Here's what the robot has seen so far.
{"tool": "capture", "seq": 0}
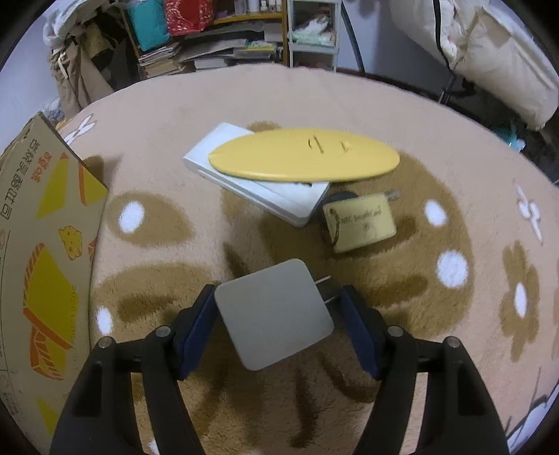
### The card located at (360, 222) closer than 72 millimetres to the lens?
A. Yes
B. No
B. No

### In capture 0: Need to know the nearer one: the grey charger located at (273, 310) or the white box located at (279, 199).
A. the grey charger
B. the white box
A. the grey charger

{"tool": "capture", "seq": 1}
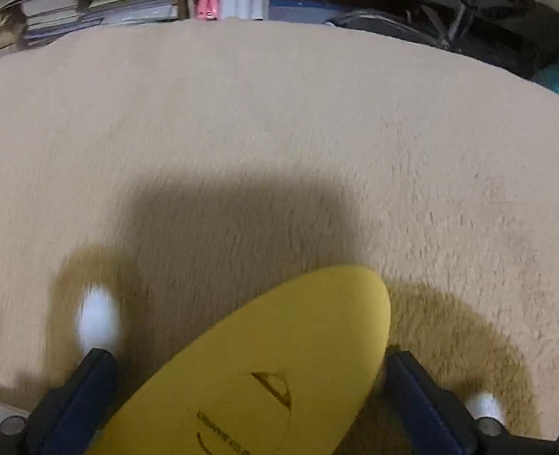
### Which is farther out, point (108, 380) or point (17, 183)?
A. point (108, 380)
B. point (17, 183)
B. point (17, 183)

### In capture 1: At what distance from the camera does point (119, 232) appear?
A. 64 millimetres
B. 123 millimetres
B. 123 millimetres

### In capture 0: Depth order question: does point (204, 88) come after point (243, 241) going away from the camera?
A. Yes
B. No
A. Yes

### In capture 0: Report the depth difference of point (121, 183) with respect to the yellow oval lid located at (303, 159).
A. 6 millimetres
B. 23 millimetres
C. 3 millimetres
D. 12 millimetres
B. 23 millimetres

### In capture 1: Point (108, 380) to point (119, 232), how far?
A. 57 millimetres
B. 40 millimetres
A. 57 millimetres

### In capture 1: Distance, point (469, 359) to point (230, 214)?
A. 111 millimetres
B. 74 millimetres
A. 111 millimetres

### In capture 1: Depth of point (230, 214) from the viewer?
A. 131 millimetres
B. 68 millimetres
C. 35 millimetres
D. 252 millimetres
A. 131 millimetres

